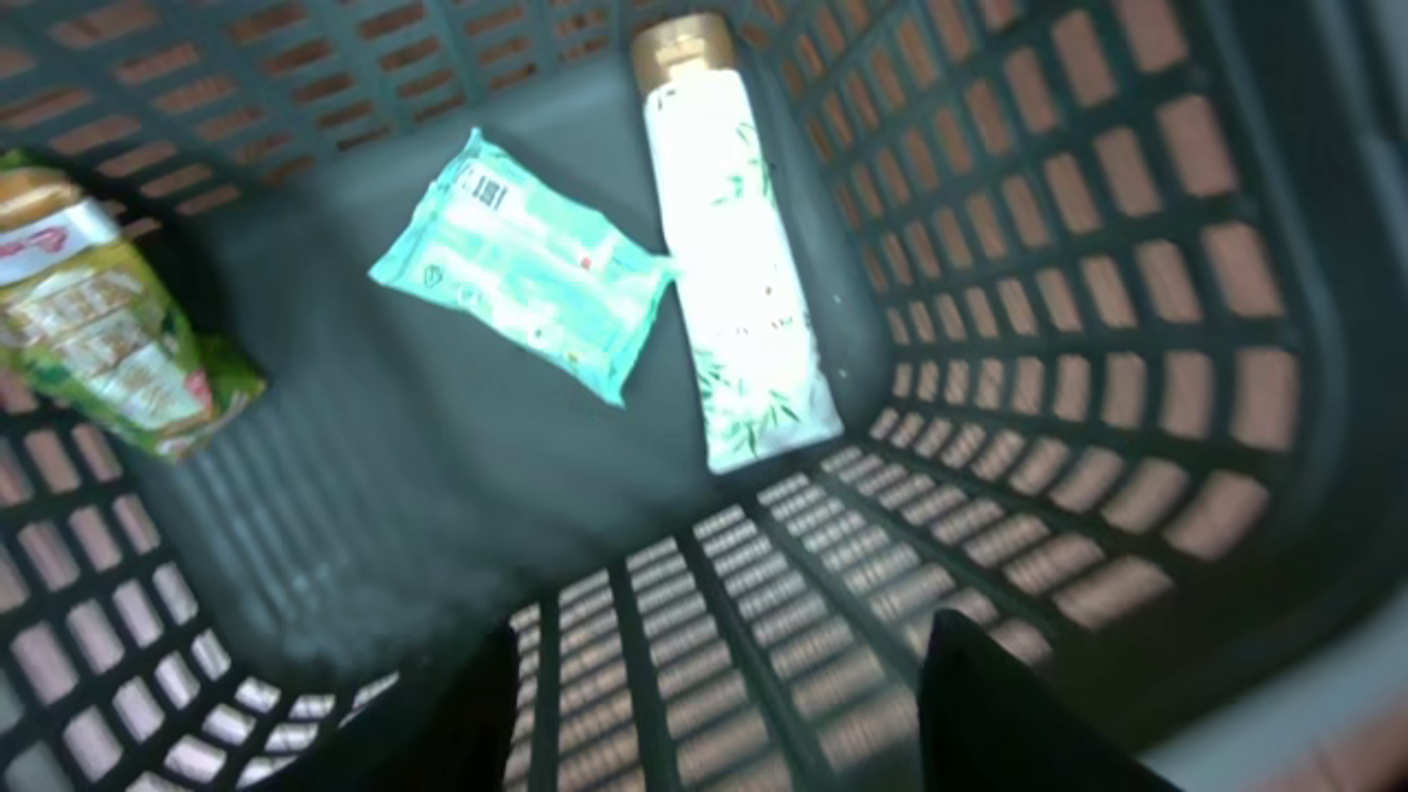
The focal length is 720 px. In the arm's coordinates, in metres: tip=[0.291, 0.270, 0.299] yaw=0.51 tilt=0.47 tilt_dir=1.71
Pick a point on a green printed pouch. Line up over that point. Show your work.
Green printed pouch: at (111, 311)
Where the gripper would land: (606, 454)
Gap right in the image ≈ -0.180 m
Gap up in the image ≈ 0.061 m
Image right, in the arm's axes = (cos(yaw), sin(yaw)) = (cos(0.51), sin(0.51)) = (0.873, 0.488)
Image up, in the arm's axes = (-sin(yaw), cos(yaw)) = (-0.488, 0.873)
Move = gap right × image right + gap up × image up = -0.180 × (0.873, 0.488) + 0.061 × (-0.488, 0.873) = (-0.187, -0.035) m
New position = tip + move = (0.291, 0.270) + (-0.187, -0.035) = (0.104, 0.235) m
Length of the move = √((-0.187)² + (-0.035)²) = 0.190 m
Already lined up (within 0.02 m)? 0.190 ≥ 0.02, so no
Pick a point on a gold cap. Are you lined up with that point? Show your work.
Gold cap: at (685, 47)
Where the gripper would land: (606, 454)
Gap right in the image ≈ 0.032 m
Gap up in the image ≈ 0.191 m
Image right, in the arm's axes = (cos(yaw), sin(yaw)) = (cos(0.51), sin(0.51)) = (0.873, 0.488)
Image up, in the arm's axes = (-sin(yaw), cos(yaw)) = (-0.488, 0.873)
Move = gap right × image right + gap up × image up = 0.032 × (0.873, 0.488) + 0.191 × (-0.488, 0.873) = (-0.065, 0.182) m
New position = tip + move = (0.291, 0.270) + (-0.065, 0.182) = (0.226, 0.452) m
Length of the move = √((-0.065)² + 0.182²) = 0.193 m
Lined up (within 0.02 m)? 0.193 ≥ 0.02, so no
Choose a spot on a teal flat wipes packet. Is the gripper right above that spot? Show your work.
Teal flat wipes packet: at (518, 265)
Where the gripper would land: (606, 454)
Gap right in the image ≈ -0.043 m
Gap up in the image ≈ 0.092 m
Image right, in the arm's axes = (cos(yaw), sin(yaw)) = (cos(0.51), sin(0.51)) = (0.873, 0.488)
Image up, in the arm's axes = (-sin(yaw), cos(yaw)) = (-0.488, 0.873)
Move = gap right × image right + gap up × image up = -0.043 × (0.873, 0.488) + 0.092 × (-0.488, 0.873) = (-0.082, 0.059) m
New position = tip + move = (0.291, 0.270) + (-0.082, 0.059) = (0.209, 0.329) m
Length of the move = √((-0.082)² + 0.059²) = 0.101 m
Lined up (within 0.02 m)? 0.101 ≥ 0.02, so no
